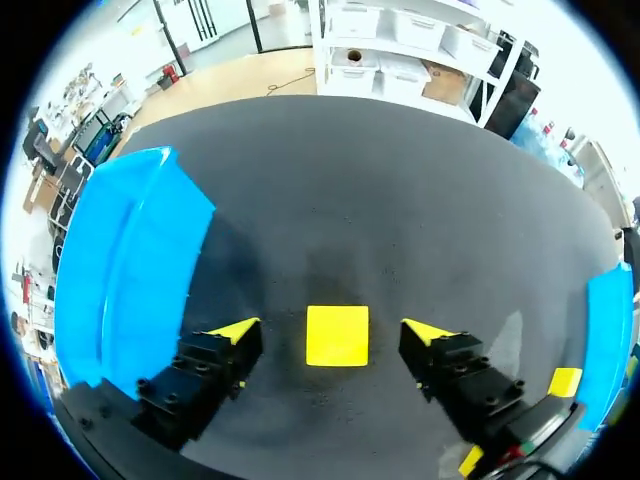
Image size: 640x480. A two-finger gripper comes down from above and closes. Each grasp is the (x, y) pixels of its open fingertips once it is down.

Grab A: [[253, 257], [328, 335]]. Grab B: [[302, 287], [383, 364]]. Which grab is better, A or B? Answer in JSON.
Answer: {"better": "B", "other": "finger_hits_object"}

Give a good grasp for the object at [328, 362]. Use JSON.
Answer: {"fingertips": [[293, 332], [380, 332]]}

